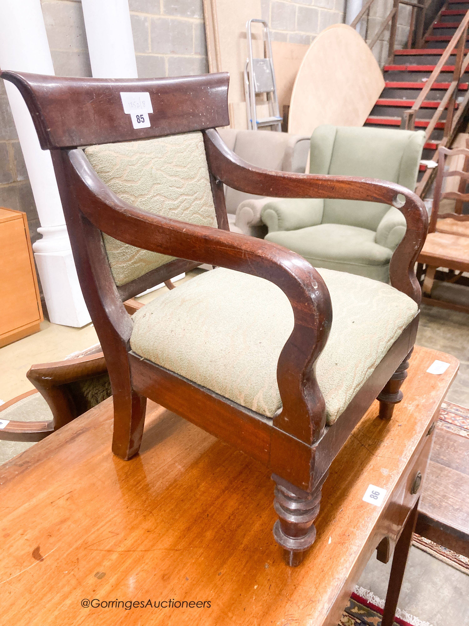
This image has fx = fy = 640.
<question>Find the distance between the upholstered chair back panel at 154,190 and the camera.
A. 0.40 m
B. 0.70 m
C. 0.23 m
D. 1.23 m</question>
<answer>D</answer>
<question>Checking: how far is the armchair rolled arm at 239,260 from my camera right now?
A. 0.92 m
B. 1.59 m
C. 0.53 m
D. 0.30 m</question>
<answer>A</answer>
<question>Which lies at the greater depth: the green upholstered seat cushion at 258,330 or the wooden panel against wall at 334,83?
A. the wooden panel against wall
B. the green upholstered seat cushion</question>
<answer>A</answer>
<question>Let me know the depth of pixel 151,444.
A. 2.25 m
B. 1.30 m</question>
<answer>B</answer>
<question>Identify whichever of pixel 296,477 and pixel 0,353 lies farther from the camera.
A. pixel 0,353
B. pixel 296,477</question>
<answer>A</answer>
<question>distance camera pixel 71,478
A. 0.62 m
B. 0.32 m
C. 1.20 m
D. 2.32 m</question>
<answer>C</answer>
